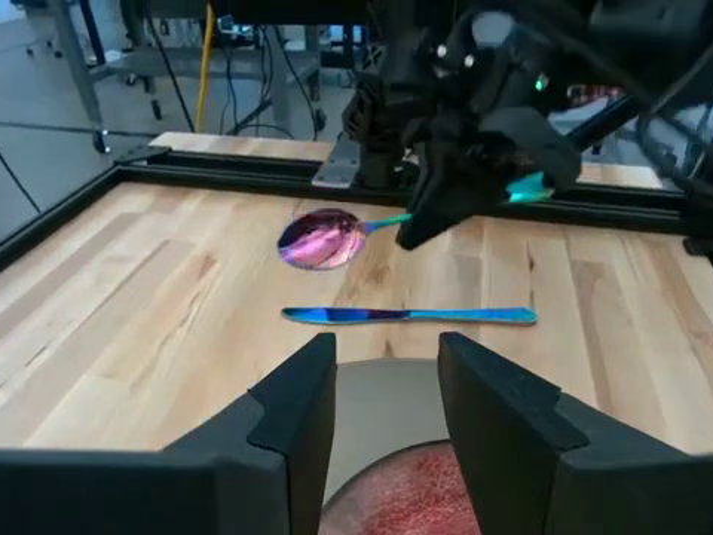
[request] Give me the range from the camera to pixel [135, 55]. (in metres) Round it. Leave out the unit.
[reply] 3.01
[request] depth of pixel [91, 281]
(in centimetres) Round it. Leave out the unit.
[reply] 48
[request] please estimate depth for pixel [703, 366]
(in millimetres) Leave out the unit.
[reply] 392
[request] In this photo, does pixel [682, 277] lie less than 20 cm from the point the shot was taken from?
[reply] No.
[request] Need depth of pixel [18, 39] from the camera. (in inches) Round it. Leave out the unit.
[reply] 171
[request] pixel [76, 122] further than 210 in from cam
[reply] No.
